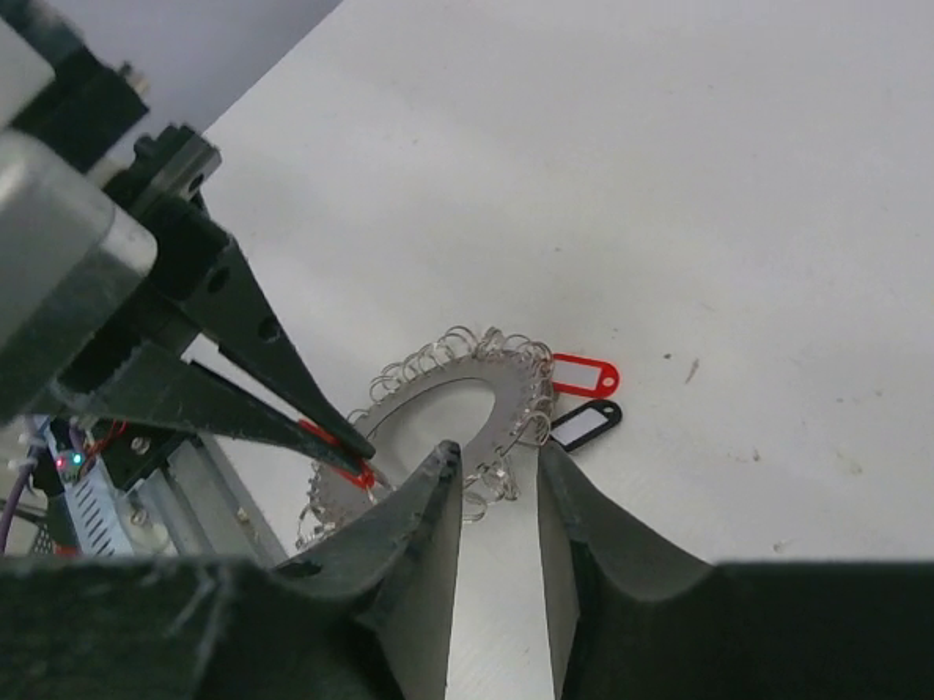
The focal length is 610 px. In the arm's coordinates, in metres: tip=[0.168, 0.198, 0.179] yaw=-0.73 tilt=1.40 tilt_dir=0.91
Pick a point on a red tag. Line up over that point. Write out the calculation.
Red tag: at (577, 376)
Where the gripper would land: (638, 582)
Gap right in the image ≈ -0.023 m
Gap up in the image ≈ 0.115 m
Image right, in the arm's axes = (cos(yaw), sin(yaw)) = (cos(-0.73), sin(-0.73)) = (0.745, -0.667)
Image up, in the arm's axes = (-sin(yaw), cos(yaw)) = (0.667, 0.745)
Move = gap right × image right + gap up × image up = -0.023 × (0.745, -0.667) + 0.115 × (0.667, 0.745) = (0.060, 0.101) m
New position = tip + move = (0.168, 0.198) + (0.060, 0.101) = (0.228, 0.299) m
Length of the move = √(0.060² + 0.101²) = 0.117 m
Lined up before the move (within 0.02 m)? 0.117 ≥ 0.02, so no
